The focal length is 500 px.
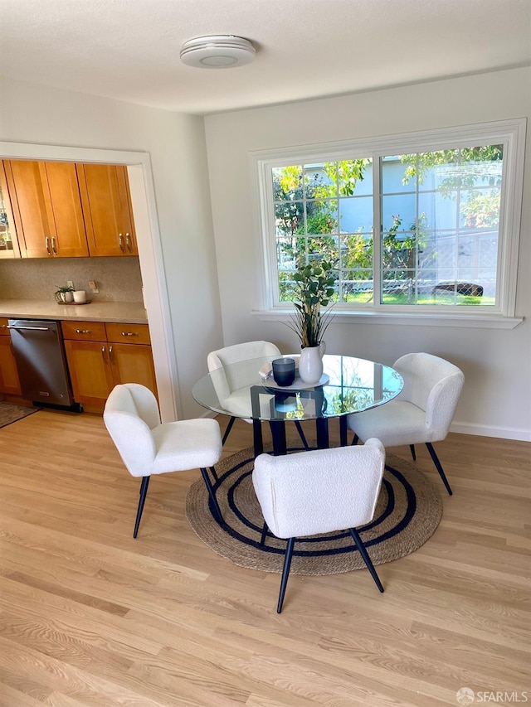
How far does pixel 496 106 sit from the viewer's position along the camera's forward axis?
3.05 m

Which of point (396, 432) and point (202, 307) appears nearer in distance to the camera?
point (396, 432)

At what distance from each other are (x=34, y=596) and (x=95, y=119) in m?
2.62

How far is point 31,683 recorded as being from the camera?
5.97ft

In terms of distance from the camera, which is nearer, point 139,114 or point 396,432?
point 396,432

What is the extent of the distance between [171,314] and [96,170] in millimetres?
1376

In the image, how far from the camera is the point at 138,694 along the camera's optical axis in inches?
68.9

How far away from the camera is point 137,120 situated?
326 cm

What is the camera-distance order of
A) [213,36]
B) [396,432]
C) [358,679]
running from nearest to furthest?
[358,679], [213,36], [396,432]

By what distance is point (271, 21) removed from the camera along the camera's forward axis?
2006 mm

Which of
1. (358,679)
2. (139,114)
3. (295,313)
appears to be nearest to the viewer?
(358,679)

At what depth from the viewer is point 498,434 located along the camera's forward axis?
352 cm

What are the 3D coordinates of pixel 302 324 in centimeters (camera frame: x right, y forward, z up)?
(20, 269, 16)

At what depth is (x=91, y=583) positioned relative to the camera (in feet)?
7.58

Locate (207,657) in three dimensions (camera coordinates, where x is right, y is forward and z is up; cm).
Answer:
(-22, 188, -116)

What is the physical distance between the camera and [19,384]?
4.60 m

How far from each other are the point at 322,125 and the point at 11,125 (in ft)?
6.61

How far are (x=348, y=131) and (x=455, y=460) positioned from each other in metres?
2.35

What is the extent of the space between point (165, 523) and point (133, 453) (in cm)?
53

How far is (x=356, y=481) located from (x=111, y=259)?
3537 mm

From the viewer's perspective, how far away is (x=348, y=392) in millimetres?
2521

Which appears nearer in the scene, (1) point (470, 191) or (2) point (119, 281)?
(1) point (470, 191)

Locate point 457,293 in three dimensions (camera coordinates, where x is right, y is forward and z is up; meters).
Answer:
(1.35, 3.49, 0.42)
